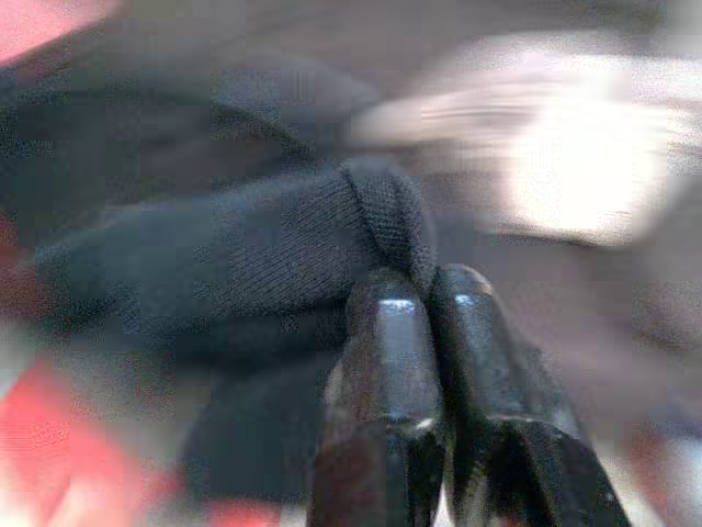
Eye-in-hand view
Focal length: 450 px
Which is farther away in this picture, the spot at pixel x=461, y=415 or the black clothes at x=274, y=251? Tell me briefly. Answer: The black clothes at x=274, y=251, it's more distant.
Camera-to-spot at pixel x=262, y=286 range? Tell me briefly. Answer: 10.4 cm.
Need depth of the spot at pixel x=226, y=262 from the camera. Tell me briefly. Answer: 10.7 cm, roughly.
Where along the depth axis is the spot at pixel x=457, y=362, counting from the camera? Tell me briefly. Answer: Roughly 6.6 cm from the viewpoint.
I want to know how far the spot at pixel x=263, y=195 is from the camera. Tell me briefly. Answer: Looks like 11.0 cm.
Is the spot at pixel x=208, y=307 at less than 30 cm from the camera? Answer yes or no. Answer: yes
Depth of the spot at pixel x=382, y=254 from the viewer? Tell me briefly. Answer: Roughly 9.9 cm from the viewpoint.
